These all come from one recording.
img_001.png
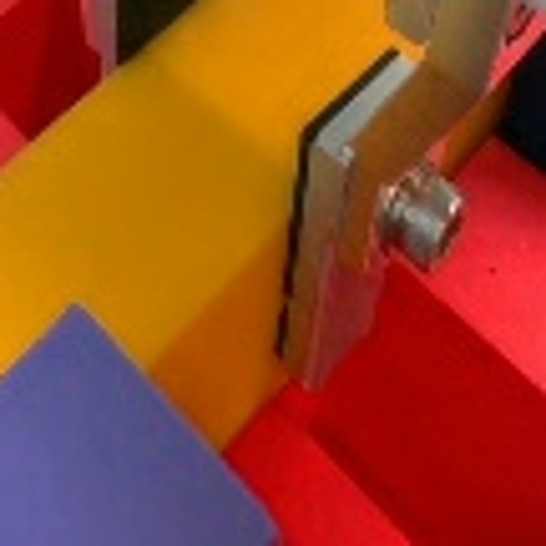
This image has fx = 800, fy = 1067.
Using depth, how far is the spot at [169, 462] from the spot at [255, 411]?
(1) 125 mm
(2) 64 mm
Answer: (2)
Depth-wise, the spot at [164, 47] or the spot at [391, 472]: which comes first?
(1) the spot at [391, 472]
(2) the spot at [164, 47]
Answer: (2)
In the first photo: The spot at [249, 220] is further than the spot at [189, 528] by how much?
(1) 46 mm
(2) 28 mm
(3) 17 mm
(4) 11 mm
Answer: (1)
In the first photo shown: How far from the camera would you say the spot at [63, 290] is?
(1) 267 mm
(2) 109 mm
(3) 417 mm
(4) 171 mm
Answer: (2)
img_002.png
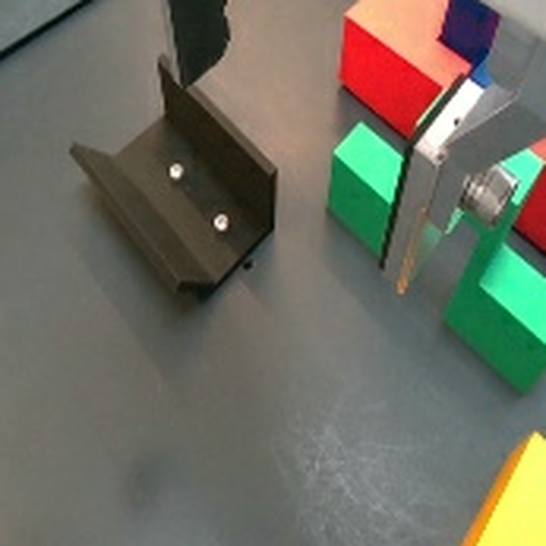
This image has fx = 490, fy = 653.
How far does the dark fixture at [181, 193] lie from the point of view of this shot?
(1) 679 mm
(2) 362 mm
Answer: (2)
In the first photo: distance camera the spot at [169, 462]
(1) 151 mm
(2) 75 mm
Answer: (2)
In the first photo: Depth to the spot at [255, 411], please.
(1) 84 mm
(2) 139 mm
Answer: (2)
